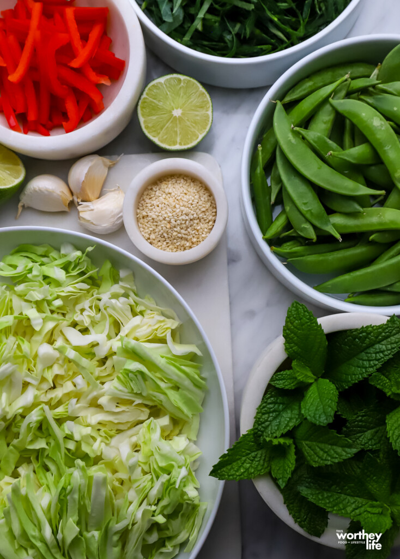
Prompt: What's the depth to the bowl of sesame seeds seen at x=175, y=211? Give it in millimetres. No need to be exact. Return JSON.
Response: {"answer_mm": 474}

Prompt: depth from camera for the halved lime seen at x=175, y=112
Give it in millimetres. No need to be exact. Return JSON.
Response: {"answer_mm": 487}

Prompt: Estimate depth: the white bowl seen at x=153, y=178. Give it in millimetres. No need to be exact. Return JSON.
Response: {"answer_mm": 483}

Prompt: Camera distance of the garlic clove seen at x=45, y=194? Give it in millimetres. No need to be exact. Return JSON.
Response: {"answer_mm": 484}

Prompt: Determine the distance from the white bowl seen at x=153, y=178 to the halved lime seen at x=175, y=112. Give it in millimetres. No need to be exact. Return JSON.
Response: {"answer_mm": 47}

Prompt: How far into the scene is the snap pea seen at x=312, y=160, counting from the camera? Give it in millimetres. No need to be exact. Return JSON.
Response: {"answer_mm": 461}

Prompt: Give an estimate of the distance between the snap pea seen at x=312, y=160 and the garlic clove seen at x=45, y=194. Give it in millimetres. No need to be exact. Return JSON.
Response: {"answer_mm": 176}

